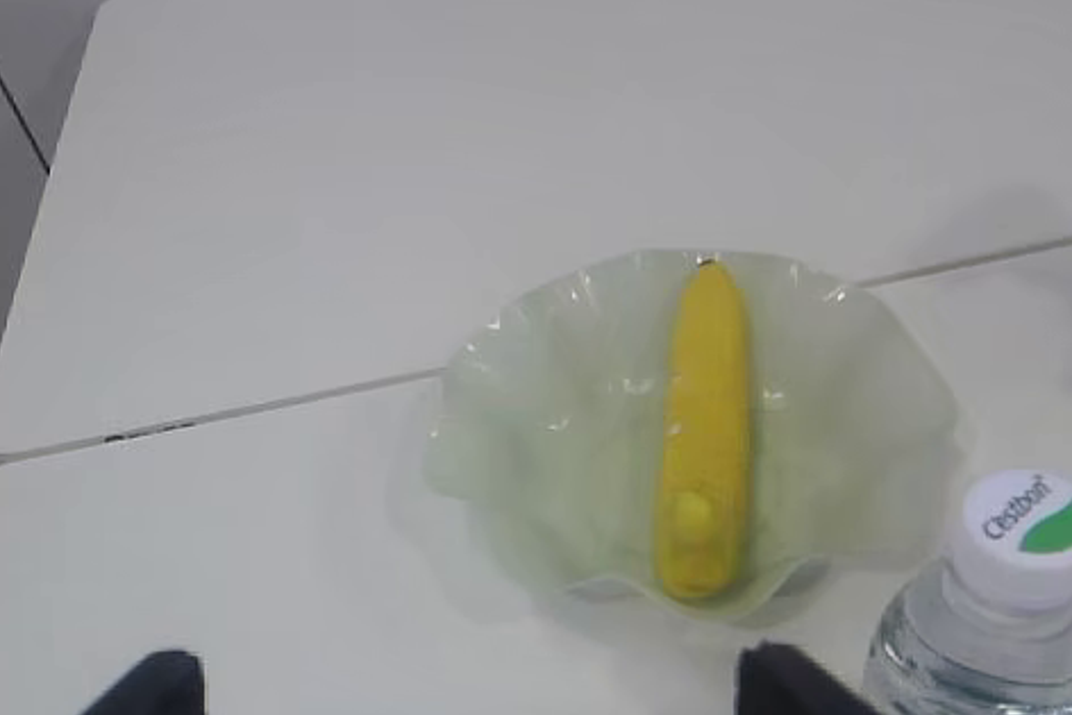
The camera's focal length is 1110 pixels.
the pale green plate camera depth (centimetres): 52.3
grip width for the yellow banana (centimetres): 3.8
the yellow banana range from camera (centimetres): 47.7
